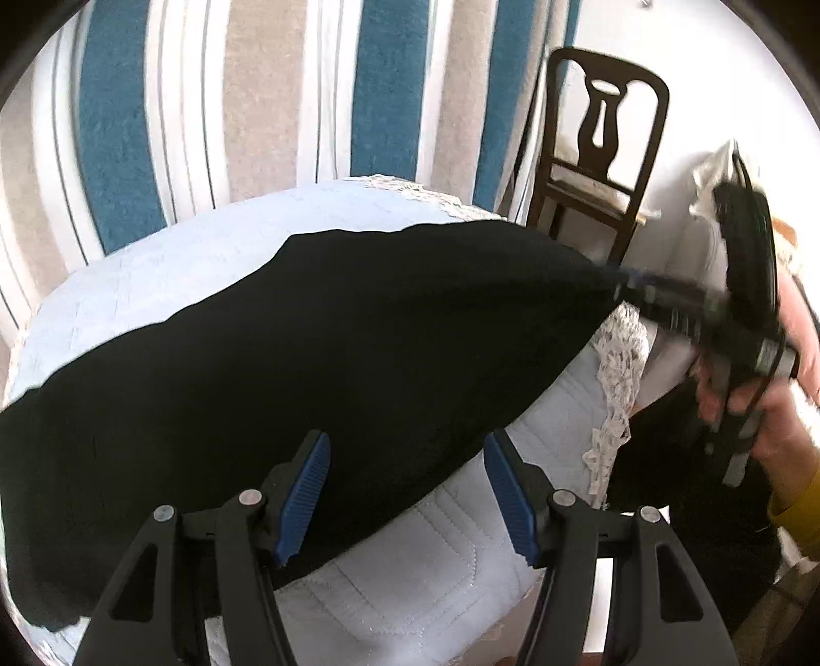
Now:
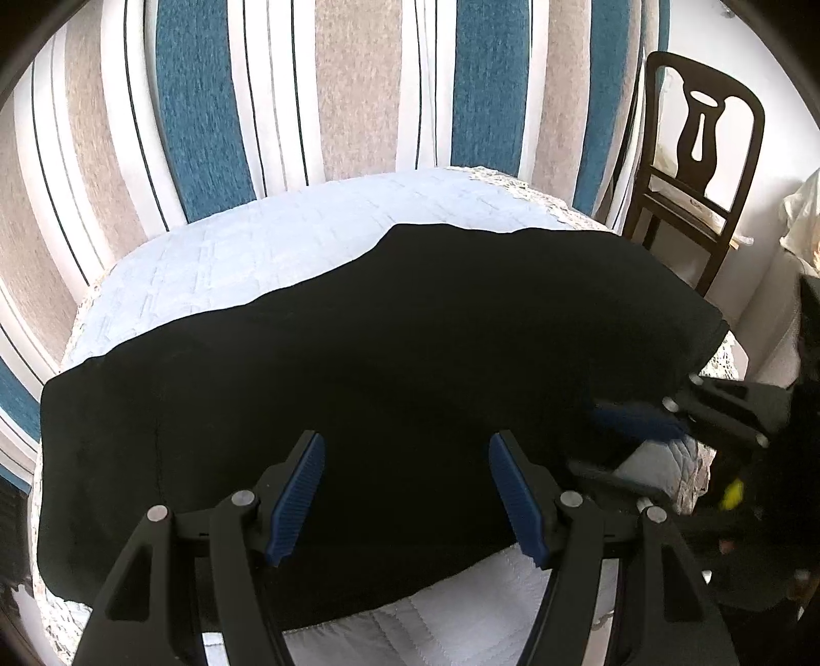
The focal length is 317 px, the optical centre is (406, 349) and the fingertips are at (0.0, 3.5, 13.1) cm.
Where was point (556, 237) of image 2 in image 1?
[445, 229]
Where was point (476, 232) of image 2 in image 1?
[367, 233]
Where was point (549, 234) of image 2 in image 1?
[438, 228]
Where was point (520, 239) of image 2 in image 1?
[409, 235]
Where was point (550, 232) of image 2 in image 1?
[438, 226]
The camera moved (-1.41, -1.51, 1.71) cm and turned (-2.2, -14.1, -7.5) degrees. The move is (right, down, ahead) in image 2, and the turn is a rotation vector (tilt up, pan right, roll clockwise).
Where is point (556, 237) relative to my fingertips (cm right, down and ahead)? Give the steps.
Match in image 1: (445, 229)
Lens distortion: too large to triangulate
Depth ≈ 24.3 cm
Right of the camera ≈ 13.2 cm
Down from the camera ≈ -9.8 cm
Offset = (right, down, depth) − fingertips = (13.2, -9.8, 24.3) − (0.0, 3.5, 13.1) = (13.2, -13.3, 11.2) cm
Is that point where the fingertips would close? no
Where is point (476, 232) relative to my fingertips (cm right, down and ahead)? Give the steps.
Match in image 1: (367, 233)
Lens distortion: too large to triangulate
Depth ≈ 24.2 cm
Right of the camera ≈ 5.8 cm
Down from the camera ≈ -9.6 cm
Offset = (right, down, depth) − fingertips = (5.8, -9.6, 24.2) − (0.0, 3.5, 13.1) = (5.8, -13.1, 11.1) cm
Is that point where the fingertips would close? no
